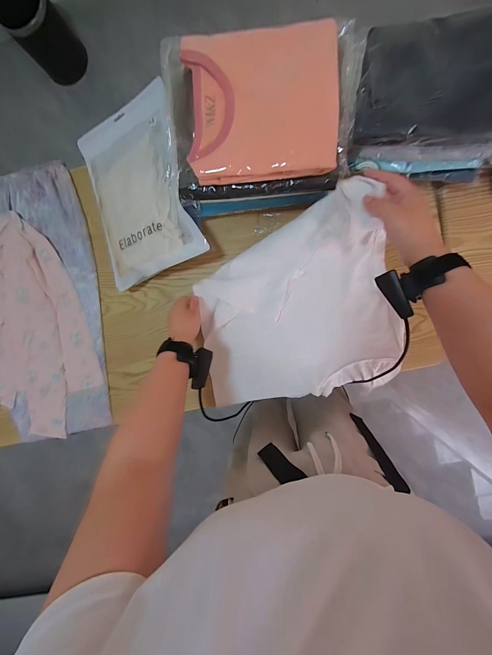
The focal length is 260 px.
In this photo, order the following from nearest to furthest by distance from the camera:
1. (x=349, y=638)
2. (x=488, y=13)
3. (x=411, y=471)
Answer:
(x=349, y=638)
(x=488, y=13)
(x=411, y=471)

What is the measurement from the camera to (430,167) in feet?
1.497

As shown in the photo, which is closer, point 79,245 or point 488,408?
point 488,408

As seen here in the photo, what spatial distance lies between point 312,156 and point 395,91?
0.144 metres

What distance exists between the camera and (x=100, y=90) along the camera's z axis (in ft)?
4.897

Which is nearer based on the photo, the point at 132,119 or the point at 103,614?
the point at 103,614

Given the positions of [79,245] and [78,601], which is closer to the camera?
[78,601]

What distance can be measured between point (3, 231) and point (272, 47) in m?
0.676

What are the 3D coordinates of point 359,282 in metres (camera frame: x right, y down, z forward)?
(0.237, -0.094, 0.553)

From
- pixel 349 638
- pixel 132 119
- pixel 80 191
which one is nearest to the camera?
pixel 349 638

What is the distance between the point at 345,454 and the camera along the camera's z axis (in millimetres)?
425

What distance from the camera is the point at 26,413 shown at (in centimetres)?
64.5

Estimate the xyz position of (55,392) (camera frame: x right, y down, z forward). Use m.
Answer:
(-0.456, 0.155, 0.636)

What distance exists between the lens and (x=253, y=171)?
1.412 ft

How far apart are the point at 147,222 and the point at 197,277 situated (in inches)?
5.84

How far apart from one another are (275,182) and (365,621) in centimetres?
49.8

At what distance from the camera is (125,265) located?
0.545 m

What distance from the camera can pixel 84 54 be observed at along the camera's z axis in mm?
1392

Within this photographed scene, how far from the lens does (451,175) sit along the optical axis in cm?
47.4

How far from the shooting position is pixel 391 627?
5.67 inches

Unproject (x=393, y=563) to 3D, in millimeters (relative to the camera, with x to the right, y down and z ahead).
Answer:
(95, 152, 171)

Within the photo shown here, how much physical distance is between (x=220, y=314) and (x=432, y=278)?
1.253 ft

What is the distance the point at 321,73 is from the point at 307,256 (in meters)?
0.273
